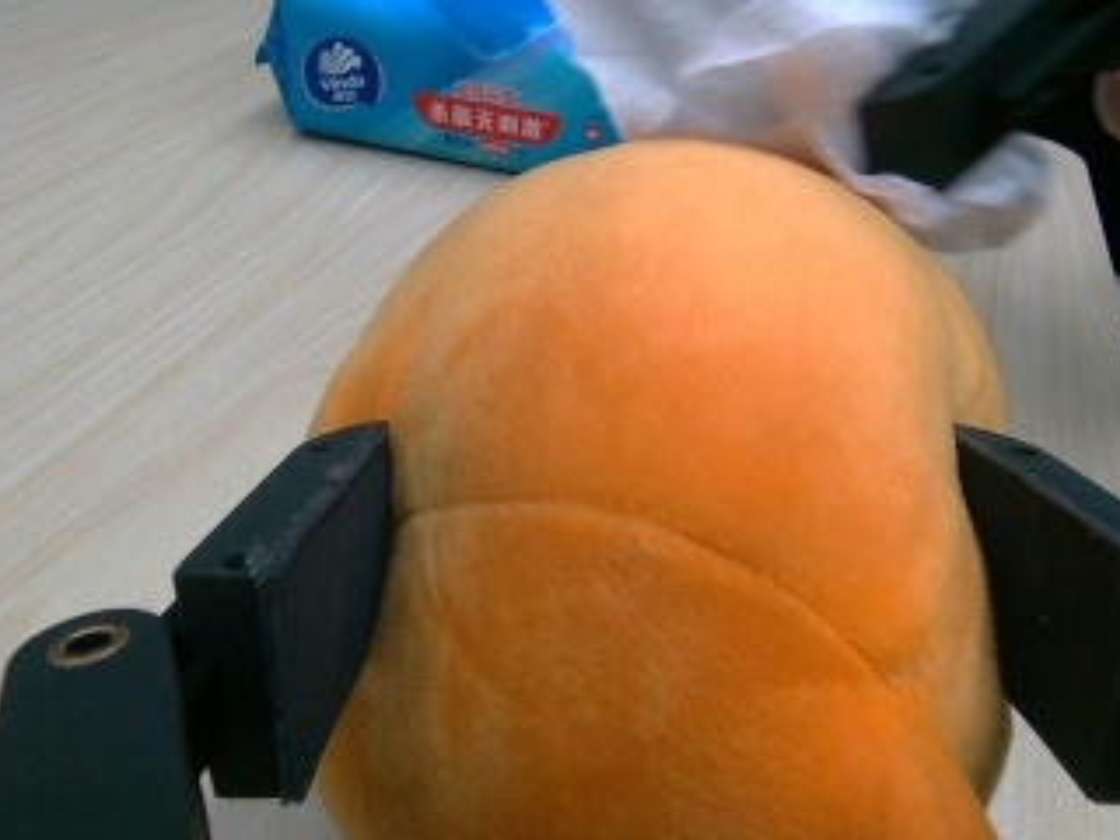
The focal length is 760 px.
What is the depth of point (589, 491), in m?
0.073
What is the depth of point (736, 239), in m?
0.081
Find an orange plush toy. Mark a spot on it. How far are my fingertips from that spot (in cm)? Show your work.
Where the fingertips would meet: pixel (660, 464), depth ≈ 11.2 cm
Orange plush toy: pixel (670, 362), depth ≈ 7.4 cm
Forward = object depth - fingertip depth = 7.4 - 11.2 = -3.8 cm
Right of the fingertips ≈ -0.3 cm
Down from the fingertips ≈ -1.2 cm
Straight-line distance = √(forward² + right² + down²) = √((-3.8)² + (-0.3)² + (-1.2)²) = 4.0 cm
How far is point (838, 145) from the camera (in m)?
0.123
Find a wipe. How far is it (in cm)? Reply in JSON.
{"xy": [736, 71], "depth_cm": 11.7}
